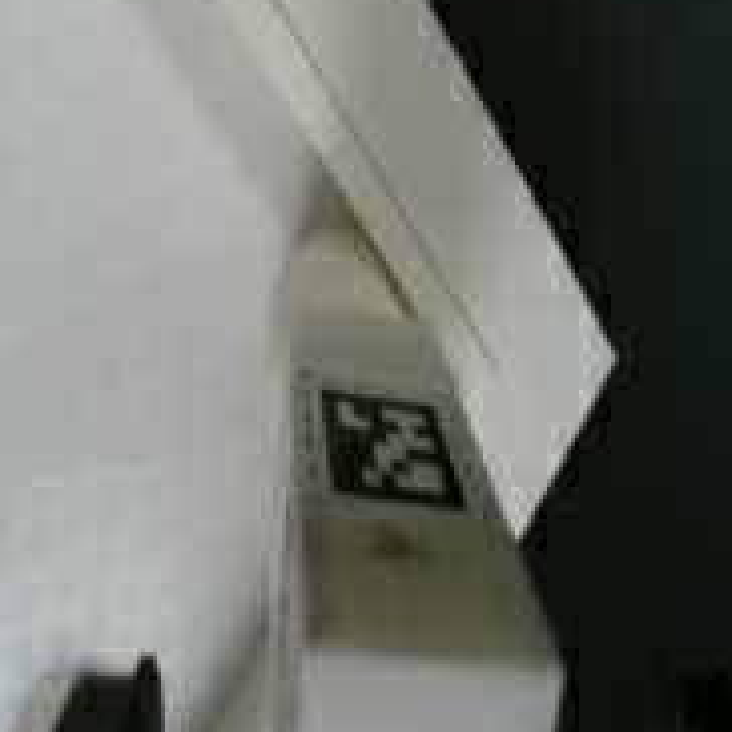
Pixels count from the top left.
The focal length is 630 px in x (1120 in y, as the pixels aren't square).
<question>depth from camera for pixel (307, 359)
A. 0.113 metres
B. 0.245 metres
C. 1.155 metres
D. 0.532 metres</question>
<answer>A</answer>
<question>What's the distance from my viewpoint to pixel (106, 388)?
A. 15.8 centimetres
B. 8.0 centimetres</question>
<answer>A</answer>
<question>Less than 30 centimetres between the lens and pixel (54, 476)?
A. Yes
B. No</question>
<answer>A</answer>
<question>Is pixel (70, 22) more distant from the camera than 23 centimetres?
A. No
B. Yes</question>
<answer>A</answer>
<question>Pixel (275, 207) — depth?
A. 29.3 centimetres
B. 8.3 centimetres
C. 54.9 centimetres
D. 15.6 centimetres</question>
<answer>D</answer>
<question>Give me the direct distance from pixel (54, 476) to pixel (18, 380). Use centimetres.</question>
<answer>1.6 centimetres</answer>
